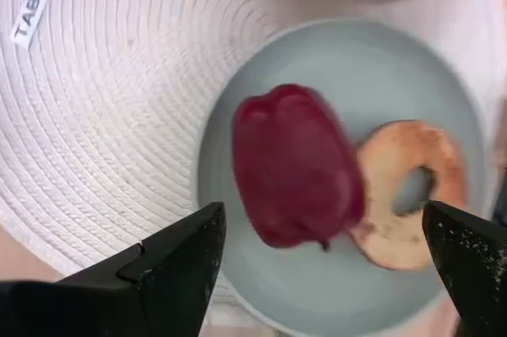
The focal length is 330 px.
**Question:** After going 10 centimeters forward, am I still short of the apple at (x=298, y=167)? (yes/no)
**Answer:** no

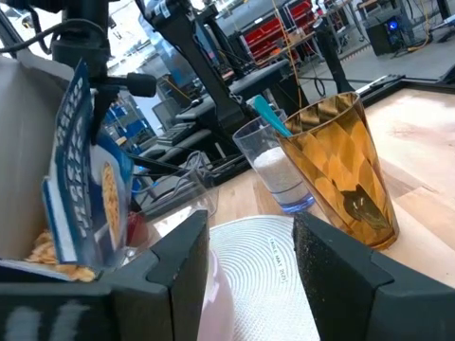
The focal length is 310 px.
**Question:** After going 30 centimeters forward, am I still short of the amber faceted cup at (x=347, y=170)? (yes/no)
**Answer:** no

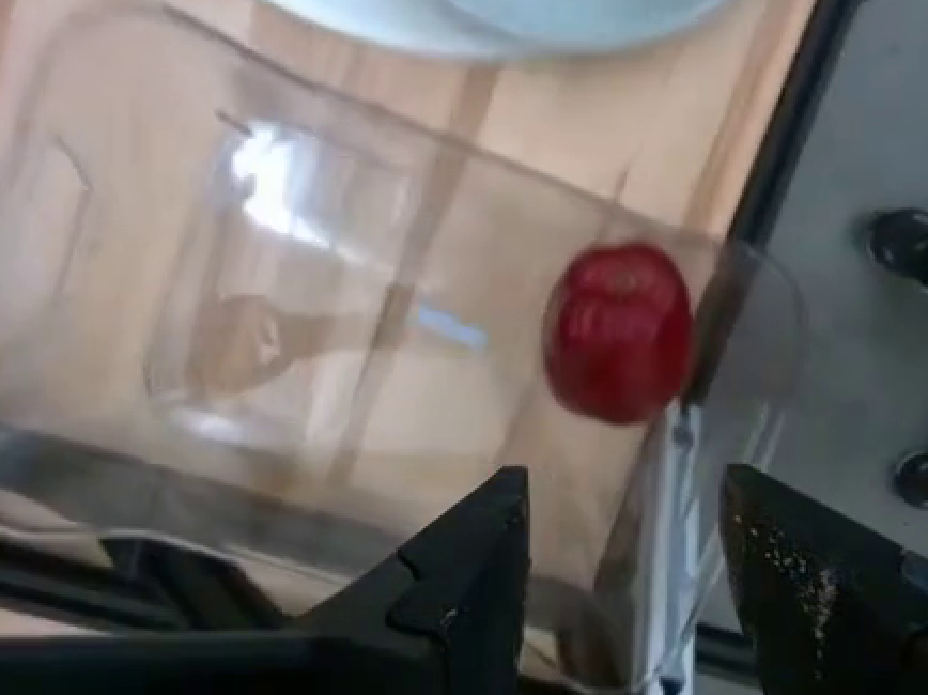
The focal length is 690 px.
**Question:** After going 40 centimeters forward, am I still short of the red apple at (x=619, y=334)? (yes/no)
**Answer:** no

